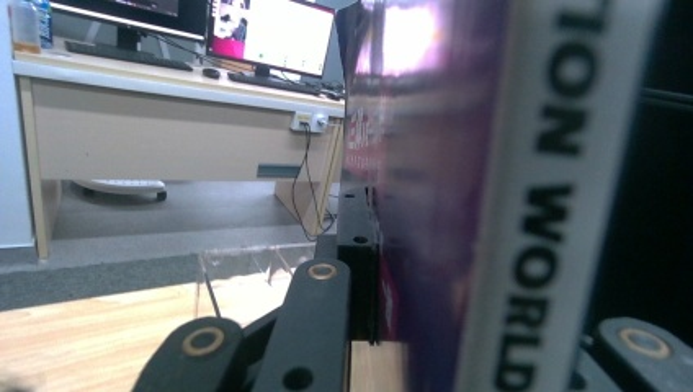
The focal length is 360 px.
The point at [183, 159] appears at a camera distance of 1.4 metres.
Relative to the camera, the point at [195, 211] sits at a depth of 1.9 metres.
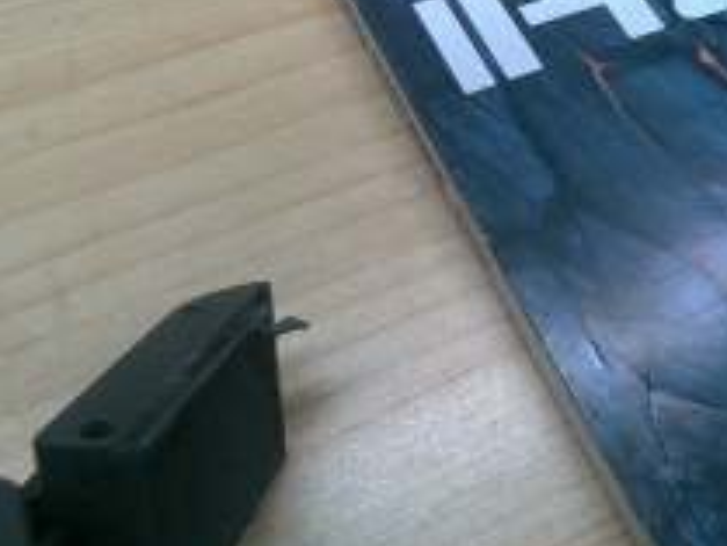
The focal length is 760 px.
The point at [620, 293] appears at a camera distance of 0.1 metres.
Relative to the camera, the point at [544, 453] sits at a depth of 0.1 metres.
